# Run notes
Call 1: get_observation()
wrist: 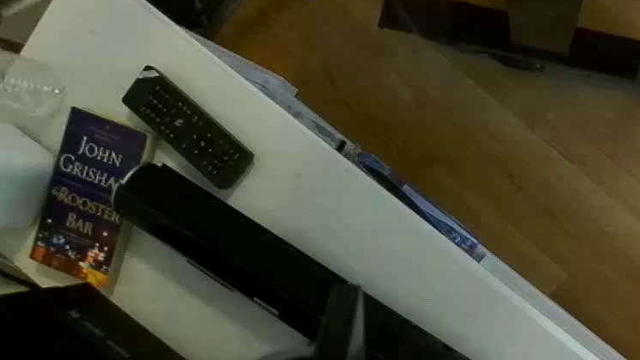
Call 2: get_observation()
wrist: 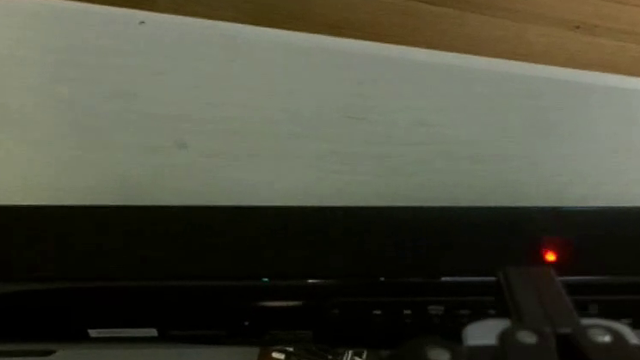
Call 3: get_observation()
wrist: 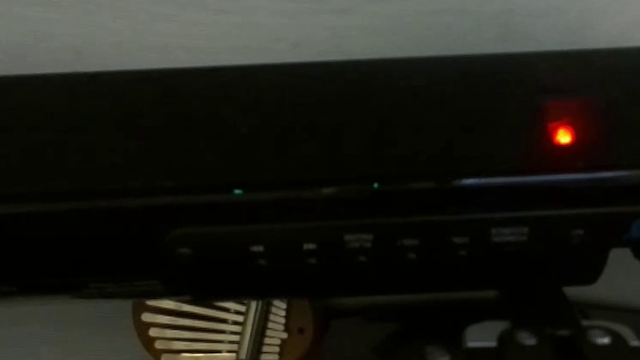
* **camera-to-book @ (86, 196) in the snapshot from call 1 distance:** 80.0 cm
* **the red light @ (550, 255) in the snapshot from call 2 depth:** 27.9 cm
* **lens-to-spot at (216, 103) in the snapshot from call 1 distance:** 77.3 cm
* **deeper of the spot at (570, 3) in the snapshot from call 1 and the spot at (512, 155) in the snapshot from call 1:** the spot at (512, 155) in the snapshot from call 1
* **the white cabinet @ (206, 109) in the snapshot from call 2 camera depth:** 37.1 cm
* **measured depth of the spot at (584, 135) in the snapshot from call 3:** 15.8 cm
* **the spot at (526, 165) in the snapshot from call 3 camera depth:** 15.4 cm
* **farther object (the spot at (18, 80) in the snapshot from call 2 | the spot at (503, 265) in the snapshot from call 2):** the spot at (18, 80) in the snapshot from call 2
